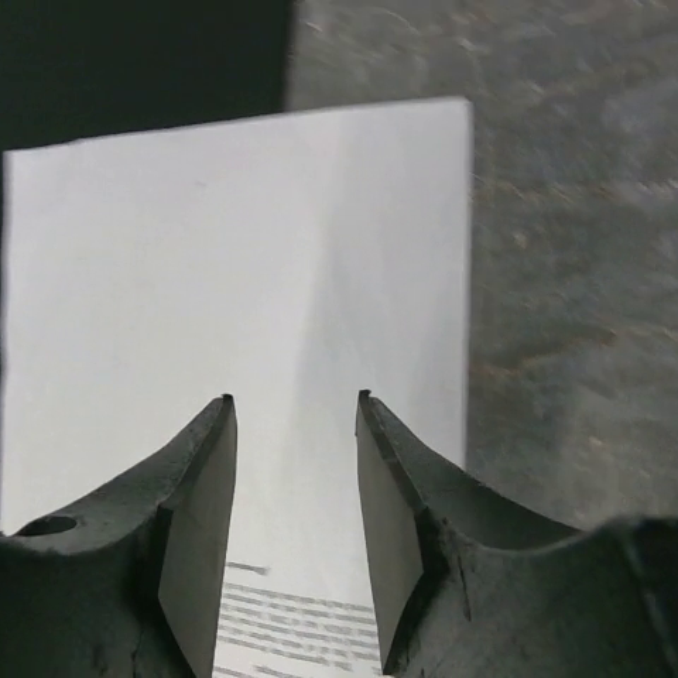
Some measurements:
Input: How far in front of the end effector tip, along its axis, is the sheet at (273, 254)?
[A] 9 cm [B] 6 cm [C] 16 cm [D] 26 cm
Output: [A]
